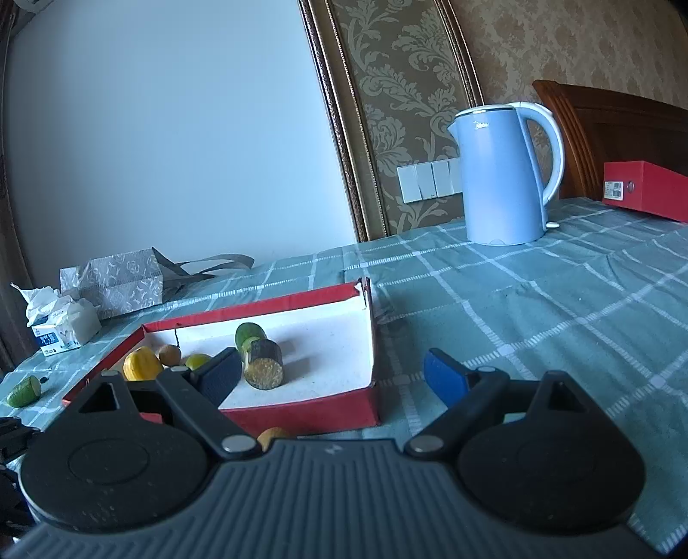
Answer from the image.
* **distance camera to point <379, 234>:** 767 mm
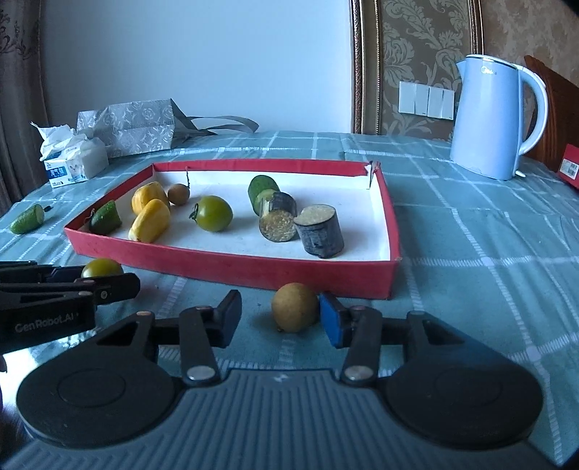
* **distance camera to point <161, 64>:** 693 mm
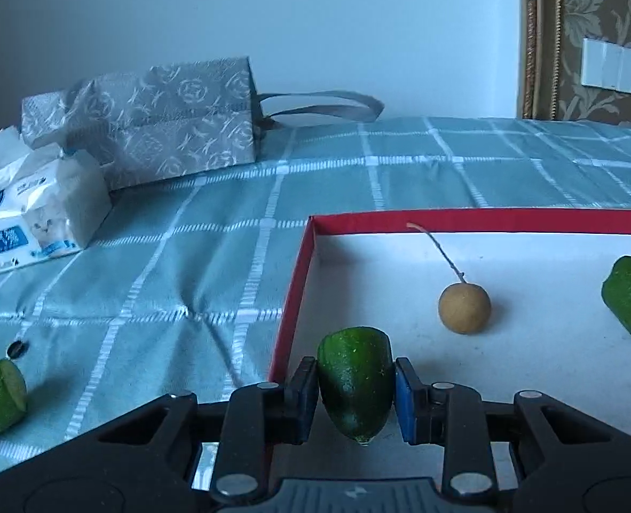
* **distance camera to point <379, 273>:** 242 mm
